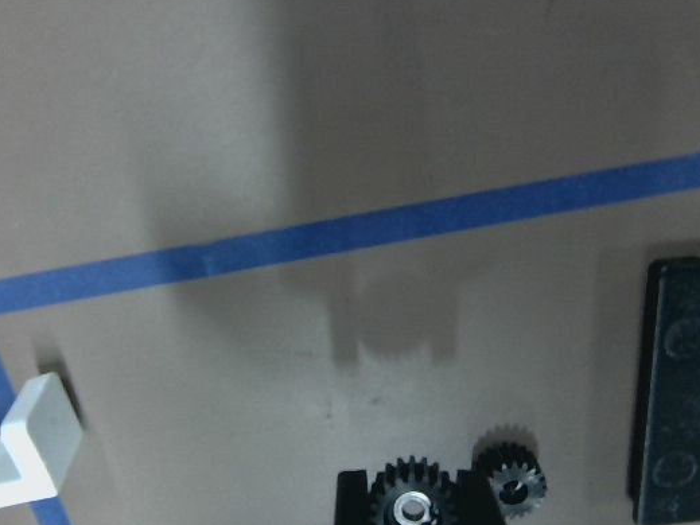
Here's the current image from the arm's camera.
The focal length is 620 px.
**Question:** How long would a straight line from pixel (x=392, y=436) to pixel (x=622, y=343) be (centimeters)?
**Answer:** 7.6cm

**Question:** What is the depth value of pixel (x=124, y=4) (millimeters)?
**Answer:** 154mm

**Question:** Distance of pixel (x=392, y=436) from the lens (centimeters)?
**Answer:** 19.5cm

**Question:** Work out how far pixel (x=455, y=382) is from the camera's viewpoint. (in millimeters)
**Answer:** 190mm

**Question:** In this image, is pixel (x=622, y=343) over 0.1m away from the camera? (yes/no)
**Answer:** yes

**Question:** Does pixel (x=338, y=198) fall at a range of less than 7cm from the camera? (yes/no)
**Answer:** no

